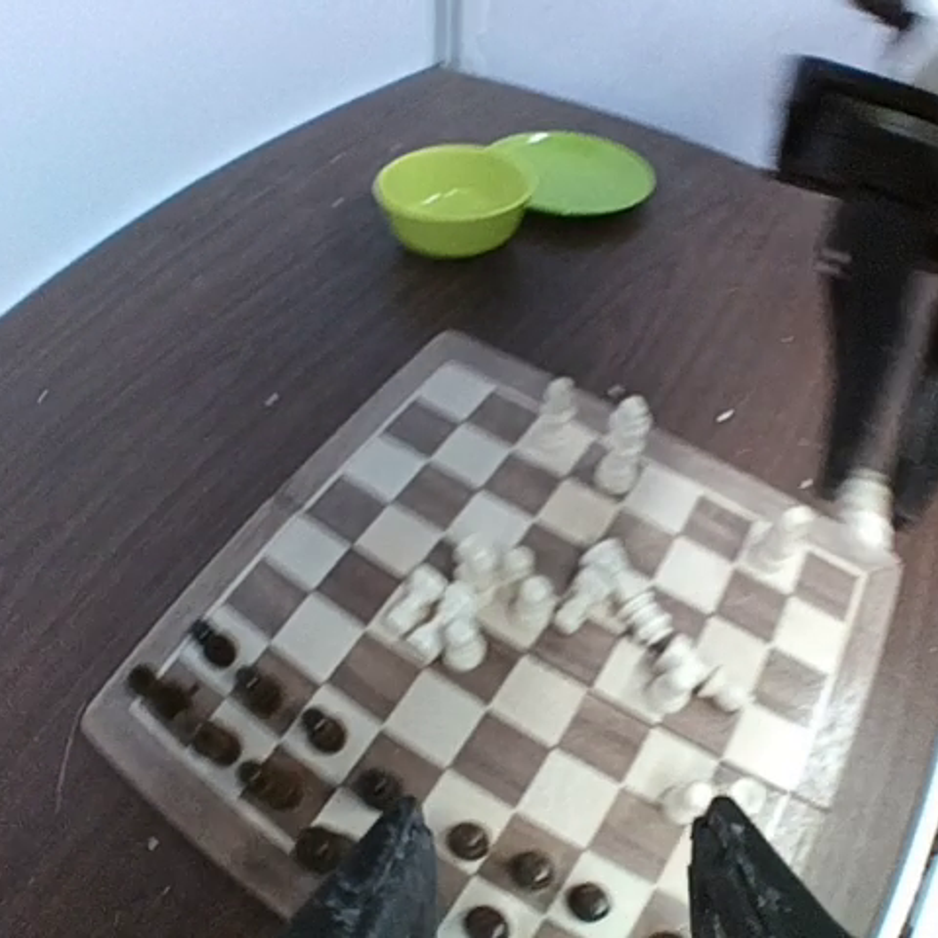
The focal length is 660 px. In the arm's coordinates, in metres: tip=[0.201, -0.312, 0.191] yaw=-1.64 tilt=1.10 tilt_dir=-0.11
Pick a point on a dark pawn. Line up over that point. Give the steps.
Dark pawn: at (215, 645)
Spot straight below the gripper: (528, 888)
Error right in the picture ≈ -0.131 m
Error up in the picture ≈ 0.081 m
Picture right, in the arm's axes = (cos(yaw), sin(yaw)) = (cos(-1.64), sin(-1.64)) = (-0.069, -0.998)
Picture up, in the arm's axes = (-sin(yaw), cos(yaw)) = (0.998, -0.069)
Move = error right * picture right + error up * picture up = -0.131 * (-0.069, -0.998) + 0.081 * (0.998, -0.069) = (0.090, 0.125) m
Goal = tip + move = (0.201, -0.312) + (0.090, 0.125) = (0.291, -0.187) m
Length of the move = sqrt(0.090^2 + 0.125^2) = 0.154 m
Lined up to begin with (within 0.02 m)? 0.154 >= 0.02, so no
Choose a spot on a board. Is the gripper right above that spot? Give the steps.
Board: at (542, 747)
Spot straight below the gripper: (528, 888)
Error right in the picture ≈ 0.004 m
Error up in the picture ≈ 0.056 m
Picture right, in the arm's axes = (cos(yaw), sin(yaw)) = (cos(-1.64), sin(-1.64)) = (-0.069, -0.998)
Picture up, in the arm's axes = (-sin(yaw), cos(yaw)) = (0.998, -0.069)
Move = error right * picture right + error up * picture up = 0.004 * (-0.069, -0.998) + 0.056 * (0.998, -0.069) = (0.056, -0.008) m
Goal = tip + move = (0.201, -0.312) + (0.056, -0.008) = (0.257, -0.320) m
Length of the move = sqrt(0.056^2 + (-0.008)^2) = 0.057 m
Lined up (within 0.02 m)? 0.057 >= 0.02, so no
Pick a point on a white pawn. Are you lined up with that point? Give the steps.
White pawn: at (684, 802)
Spot straight below the gripper: (528, 888)
Error right in the picture ≈ 0.060 m
Error up in the picture ≈ 0.033 m
Picture right, in the arm's axes = (cos(yaw), sin(yaw)) = (cos(-1.64), sin(-1.64)) = (-0.069, -0.998)
Picture up, in the arm's axes = (-sin(yaw), cos(yaw)) = (0.998, -0.069)
Move = error right * picture right + error up * picture up = 0.060 * (-0.069, -0.998) + 0.033 * (0.998, -0.069) = (0.029, -0.062) m
Goal = tip + move = (0.201, -0.312) + (0.029, -0.062) = (0.230, -0.374) m
Length of the move = sqrt(0.029^2 + (-0.062)^2) = 0.068 m
Lined up (within 0.02 m)? 0.068 >= 0.02, so no
